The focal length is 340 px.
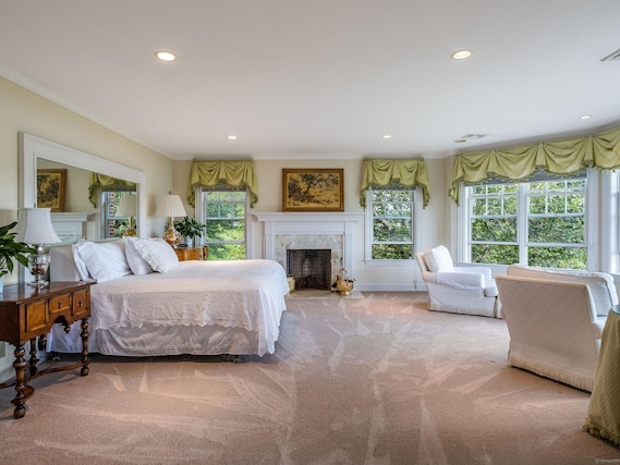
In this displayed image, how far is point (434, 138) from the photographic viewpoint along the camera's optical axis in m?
5.08

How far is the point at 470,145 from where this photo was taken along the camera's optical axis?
5583 millimetres

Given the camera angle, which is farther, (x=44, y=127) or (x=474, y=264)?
(x=474, y=264)

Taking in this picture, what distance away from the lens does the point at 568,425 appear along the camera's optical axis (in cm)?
209

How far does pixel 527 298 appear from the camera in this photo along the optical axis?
2682 millimetres

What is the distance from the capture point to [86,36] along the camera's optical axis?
2243mm

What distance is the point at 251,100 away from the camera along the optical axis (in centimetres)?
343

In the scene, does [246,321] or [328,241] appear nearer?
[246,321]

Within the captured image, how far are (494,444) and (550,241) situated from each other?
14.1 feet

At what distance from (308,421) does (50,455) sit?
1391 millimetres

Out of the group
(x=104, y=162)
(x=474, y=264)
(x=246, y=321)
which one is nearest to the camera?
(x=246, y=321)

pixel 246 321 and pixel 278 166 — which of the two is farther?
pixel 278 166

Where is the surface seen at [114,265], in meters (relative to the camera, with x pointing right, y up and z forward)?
(-1.96, -0.33, 3.40)

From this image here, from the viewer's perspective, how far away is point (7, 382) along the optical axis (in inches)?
93.4

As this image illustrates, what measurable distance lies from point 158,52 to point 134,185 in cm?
271

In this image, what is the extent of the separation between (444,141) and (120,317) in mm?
4814

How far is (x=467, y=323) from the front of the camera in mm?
4228

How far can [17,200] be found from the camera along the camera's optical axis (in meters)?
2.82

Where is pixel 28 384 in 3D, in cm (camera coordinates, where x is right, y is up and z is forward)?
(-215, -117, 258)

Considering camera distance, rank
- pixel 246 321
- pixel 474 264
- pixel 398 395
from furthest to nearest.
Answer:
pixel 474 264 → pixel 246 321 → pixel 398 395

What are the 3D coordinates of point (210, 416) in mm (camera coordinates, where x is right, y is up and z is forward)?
(-628, -1163, 2153)

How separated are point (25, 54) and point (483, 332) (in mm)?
4908

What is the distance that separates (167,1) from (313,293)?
4.76 metres
